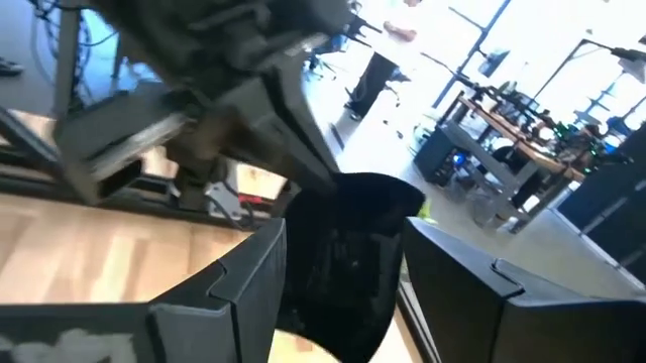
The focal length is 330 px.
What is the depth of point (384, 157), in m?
3.488
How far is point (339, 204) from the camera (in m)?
0.184
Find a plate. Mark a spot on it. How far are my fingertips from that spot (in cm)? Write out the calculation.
Where the fingertips would meet: pixel (353, 234), depth ~ 10.9 cm
Plate: pixel (343, 293), depth ~ 17.4 cm
Ahead = object depth - fingertip depth = 17.4 - 10.9 = 6.5 cm
Right of the fingertips ~ 0.1 cm
Down from the fingertips ~ 4.2 cm
Total distance = sqrt(ahead**2 + right**2 + down**2) = sqrt(6.5**2 + 0.1**2 + 4.2**2) = 7.7 cm
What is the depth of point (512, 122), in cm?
343.3
